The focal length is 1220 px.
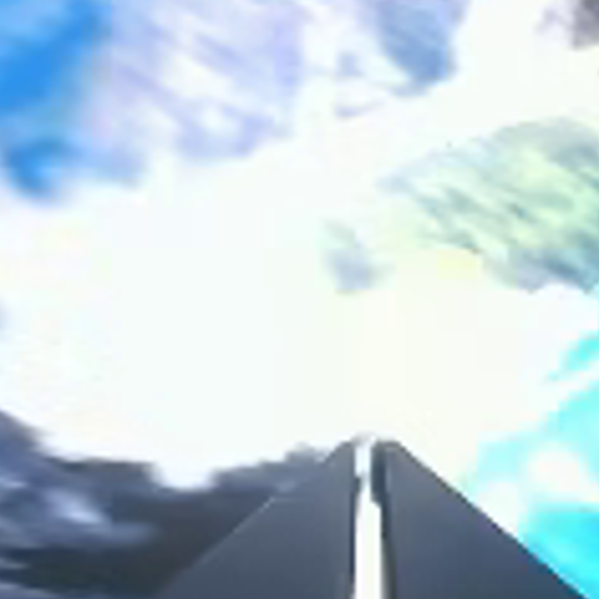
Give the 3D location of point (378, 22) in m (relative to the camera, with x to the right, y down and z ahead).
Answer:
(0.034, -0.120, 0.524)

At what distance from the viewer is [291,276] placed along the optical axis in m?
0.52

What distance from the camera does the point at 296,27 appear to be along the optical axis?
539mm

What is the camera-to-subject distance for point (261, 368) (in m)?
0.53

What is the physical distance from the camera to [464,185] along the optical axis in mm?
488

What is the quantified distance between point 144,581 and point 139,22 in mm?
286

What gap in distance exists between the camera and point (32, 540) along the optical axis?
0.68m

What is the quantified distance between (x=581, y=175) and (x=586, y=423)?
0.10 meters

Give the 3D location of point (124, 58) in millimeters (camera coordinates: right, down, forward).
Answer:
(-87, -120, 606)

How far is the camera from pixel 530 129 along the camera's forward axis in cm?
48.4

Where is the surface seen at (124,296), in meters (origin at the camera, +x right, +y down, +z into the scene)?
(-0.083, -0.001, 0.582)

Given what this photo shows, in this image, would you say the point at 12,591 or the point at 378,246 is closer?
the point at 378,246

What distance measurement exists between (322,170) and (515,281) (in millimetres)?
99

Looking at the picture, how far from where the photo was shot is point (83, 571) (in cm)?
66.3

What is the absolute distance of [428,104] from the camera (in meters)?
0.50

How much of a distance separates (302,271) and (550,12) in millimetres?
148

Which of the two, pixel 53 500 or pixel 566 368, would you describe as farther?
pixel 53 500

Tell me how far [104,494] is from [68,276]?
116 millimetres

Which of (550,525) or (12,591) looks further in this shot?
(12,591)

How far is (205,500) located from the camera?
601 millimetres

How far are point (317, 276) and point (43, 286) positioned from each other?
0.18 m
